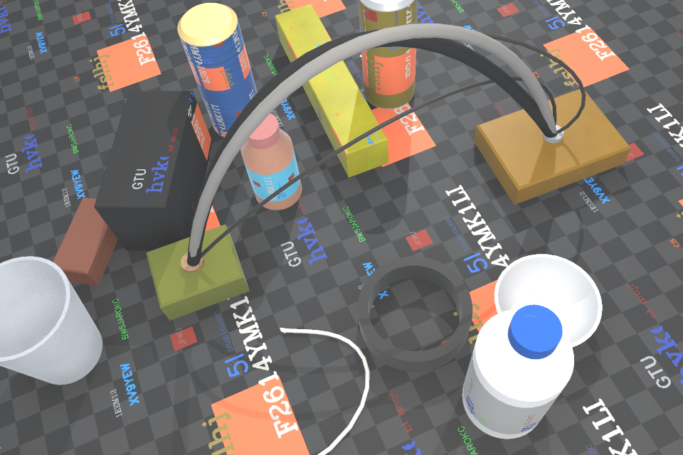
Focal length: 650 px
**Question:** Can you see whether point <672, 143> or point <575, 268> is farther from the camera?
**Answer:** point <672, 143>

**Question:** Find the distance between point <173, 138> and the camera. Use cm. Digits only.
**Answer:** 57.2

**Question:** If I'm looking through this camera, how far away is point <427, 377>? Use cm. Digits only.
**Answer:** 52.3

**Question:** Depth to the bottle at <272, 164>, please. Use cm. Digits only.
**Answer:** 55.9

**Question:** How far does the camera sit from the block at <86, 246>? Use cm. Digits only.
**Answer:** 58.0

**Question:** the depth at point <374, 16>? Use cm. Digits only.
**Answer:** 56.7

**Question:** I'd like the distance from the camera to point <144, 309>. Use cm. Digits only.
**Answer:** 57.3

